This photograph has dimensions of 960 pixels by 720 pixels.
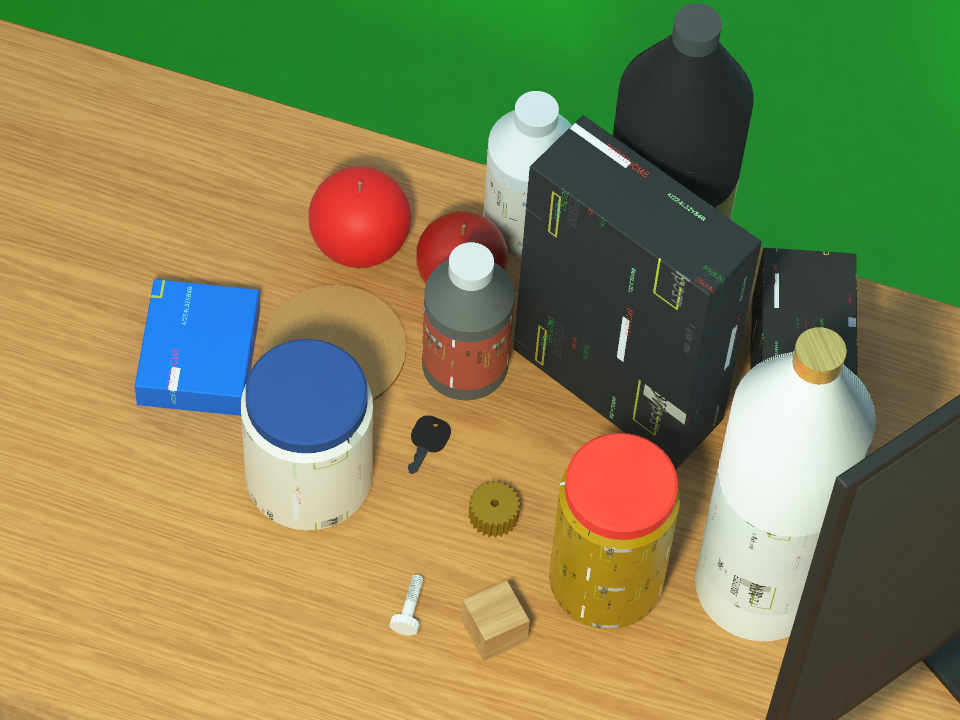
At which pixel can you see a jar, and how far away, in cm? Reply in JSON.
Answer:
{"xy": [614, 530], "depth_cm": 189.6}

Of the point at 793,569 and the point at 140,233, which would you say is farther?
the point at 140,233

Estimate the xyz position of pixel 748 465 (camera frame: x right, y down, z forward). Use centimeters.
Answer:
(16.3, 6.4, 183.7)

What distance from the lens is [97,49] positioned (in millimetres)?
2243

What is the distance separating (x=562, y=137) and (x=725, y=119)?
105mm

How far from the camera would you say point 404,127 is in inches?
128.06

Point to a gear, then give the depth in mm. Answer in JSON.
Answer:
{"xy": [494, 509], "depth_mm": 2041}

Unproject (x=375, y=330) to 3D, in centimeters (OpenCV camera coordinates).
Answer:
(-7.4, -2.1, 212.5)

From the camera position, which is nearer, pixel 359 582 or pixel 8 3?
pixel 359 582

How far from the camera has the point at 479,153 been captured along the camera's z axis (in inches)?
127.52

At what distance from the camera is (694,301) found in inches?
74.77

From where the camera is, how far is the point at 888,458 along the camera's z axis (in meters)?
1.509

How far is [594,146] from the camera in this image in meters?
1.934

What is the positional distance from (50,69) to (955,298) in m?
1.251

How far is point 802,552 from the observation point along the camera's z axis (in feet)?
6.255

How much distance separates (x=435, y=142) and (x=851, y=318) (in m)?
1.239

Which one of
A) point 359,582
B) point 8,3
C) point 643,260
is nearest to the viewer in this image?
point 643,260

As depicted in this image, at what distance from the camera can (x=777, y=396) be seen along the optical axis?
1801 mm

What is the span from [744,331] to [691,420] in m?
0.131
